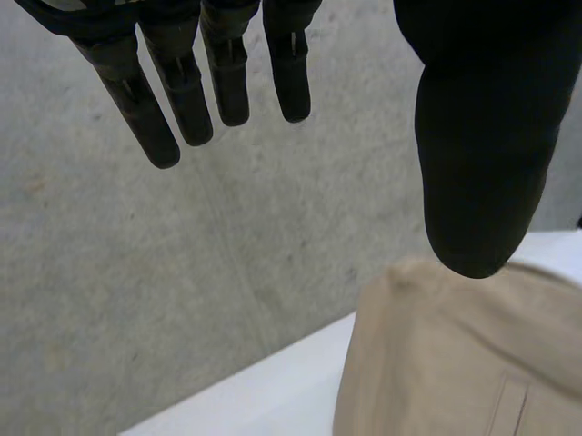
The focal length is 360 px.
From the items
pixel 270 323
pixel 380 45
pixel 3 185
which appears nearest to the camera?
pixel 3 185

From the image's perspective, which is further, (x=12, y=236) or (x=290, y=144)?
(x=290, y=144)

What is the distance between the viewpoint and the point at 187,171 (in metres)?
0.62

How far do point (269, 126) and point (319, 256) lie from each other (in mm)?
270

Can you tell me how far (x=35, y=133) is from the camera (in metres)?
0.54

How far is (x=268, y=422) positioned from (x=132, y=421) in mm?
266

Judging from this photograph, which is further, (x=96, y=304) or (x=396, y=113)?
(x=396, y=113)

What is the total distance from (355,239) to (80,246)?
49.6cm

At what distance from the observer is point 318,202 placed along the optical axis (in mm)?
712

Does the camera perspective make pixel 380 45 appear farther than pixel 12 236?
Yes

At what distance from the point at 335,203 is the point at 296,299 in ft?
0.67

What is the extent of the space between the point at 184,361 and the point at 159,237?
21.3 cm

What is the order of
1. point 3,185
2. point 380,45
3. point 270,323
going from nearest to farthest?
point 3,185, point 270,323, point 380,45

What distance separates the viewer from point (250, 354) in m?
0.64

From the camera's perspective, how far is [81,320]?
1.796 ft

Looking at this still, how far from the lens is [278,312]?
0.67 m

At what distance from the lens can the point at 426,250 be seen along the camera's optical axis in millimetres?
802

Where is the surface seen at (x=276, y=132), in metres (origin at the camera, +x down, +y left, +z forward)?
(-0.172, 0.029, 0.689)

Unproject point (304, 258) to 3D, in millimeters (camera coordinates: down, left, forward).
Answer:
(72, -24, 693)

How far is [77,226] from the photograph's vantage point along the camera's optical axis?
55.4cm

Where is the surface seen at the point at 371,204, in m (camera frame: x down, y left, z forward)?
(-0.035, -0.169, 0.757)

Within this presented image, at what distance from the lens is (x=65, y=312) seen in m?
0.54

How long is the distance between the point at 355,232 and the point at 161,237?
37.7 centimetres
